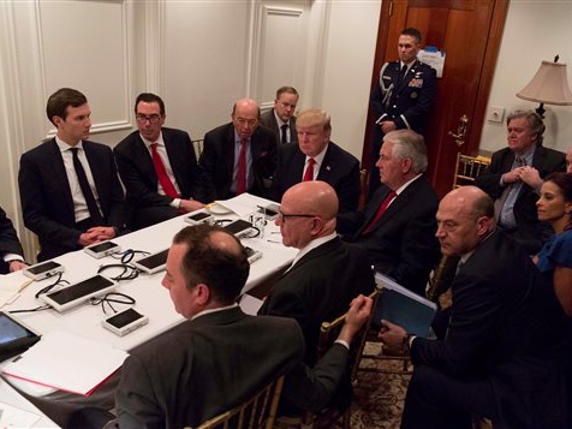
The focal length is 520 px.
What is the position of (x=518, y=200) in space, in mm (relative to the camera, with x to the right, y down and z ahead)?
(1533, -95, 3503)

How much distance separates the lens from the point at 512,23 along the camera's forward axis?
450cm

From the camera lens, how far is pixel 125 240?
8.29 feet

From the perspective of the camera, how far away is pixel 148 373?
1256mm

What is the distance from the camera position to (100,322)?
184cm

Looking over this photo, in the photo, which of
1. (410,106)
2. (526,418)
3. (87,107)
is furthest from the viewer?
(410,106)

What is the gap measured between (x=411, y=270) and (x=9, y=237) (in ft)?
6.62

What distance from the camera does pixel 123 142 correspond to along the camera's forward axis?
3.52 metres

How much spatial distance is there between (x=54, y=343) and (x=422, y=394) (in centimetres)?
143

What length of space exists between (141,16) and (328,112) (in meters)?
2.47

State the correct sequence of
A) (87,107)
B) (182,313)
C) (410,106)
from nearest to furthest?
1. (182,313)
2. (87,107)
3. (410,106)

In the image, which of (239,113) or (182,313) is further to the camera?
(239,113)

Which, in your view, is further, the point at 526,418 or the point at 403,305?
the point at 403,305

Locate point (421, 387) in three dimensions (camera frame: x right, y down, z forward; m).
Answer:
(0.55, 0.70, 2.14)

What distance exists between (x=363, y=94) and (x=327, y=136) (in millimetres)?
2349

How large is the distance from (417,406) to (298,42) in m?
4.12

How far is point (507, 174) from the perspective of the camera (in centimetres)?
350

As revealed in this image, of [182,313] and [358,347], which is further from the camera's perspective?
[358,347]

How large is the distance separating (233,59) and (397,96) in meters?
1.53

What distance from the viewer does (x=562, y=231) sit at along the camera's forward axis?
2.50 metres

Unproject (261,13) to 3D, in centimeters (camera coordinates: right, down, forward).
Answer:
(-23, -183, 476)

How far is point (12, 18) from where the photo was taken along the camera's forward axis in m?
3.03

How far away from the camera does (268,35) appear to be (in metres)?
4.98
